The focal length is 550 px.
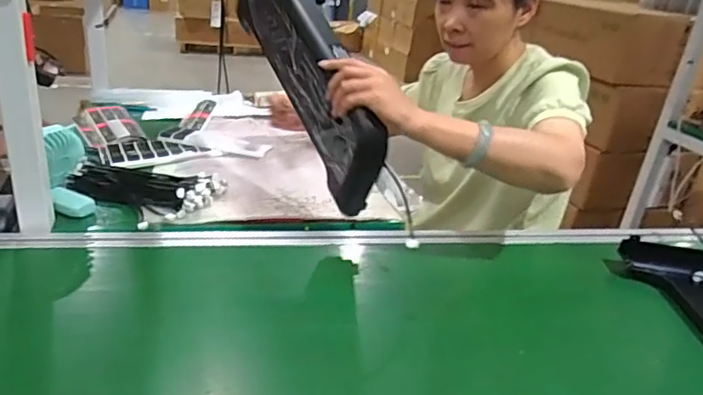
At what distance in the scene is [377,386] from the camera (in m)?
0.57

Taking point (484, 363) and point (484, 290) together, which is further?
point (484, 290)

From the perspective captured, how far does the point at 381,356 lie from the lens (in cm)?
63.3

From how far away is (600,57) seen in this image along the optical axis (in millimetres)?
2121

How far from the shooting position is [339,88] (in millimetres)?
736

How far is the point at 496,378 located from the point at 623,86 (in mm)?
1781

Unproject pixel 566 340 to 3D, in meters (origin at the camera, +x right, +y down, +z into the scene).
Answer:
(0.264, 0.177, 0.700)

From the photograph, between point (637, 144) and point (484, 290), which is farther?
point (637, 144)

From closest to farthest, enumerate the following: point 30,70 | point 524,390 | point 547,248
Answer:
point 524,390 < point 30,70 < point 547,248

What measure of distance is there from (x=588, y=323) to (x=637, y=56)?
158.0 cm

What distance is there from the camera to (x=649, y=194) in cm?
203.7

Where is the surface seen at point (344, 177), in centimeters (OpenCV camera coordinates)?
(-1.1, -2.8, 78.6)

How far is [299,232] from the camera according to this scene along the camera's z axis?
2.842 ft

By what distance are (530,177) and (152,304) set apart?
52.7 cm

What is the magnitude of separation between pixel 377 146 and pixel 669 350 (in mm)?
440

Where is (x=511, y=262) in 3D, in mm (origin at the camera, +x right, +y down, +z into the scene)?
(237, 98, 843)

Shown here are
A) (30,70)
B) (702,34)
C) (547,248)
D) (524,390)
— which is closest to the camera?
(524,390)

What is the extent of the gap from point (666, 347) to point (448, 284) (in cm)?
26.9

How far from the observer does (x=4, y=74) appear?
0.67 metres

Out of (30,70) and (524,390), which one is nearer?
(524,390)

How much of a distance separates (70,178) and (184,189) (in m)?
0.22

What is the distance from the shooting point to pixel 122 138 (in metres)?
1.11

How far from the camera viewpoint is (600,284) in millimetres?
834
